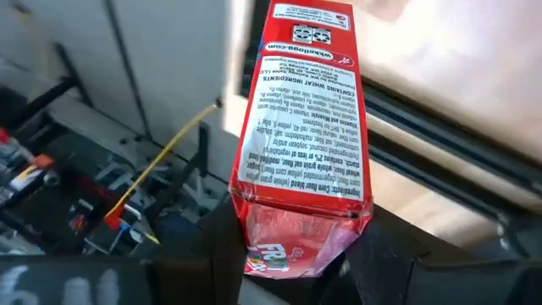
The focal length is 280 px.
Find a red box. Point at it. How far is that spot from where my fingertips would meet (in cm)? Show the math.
Where the fingertips would meet: at (298, 202), depth ≈ 11.0 cm
Red box: at (300, 183), depth ≈ 7.7 cm
Ahead = object depth - fingertip depth = 7.7 - 11.0 = -3.3 cm
Right of the fingertips ≈ -0.2 cm
Down from the fingertips ≈ -1.1 cm
Total distance = sqrt(ahead^2 + right^2 + down^2) = sqrt((-3.3)^2 + (-0.2)^2 + (-1.1)^2) = 3.5 cm
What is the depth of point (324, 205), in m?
0.075
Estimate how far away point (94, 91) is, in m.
2.507
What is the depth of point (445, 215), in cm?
32.6
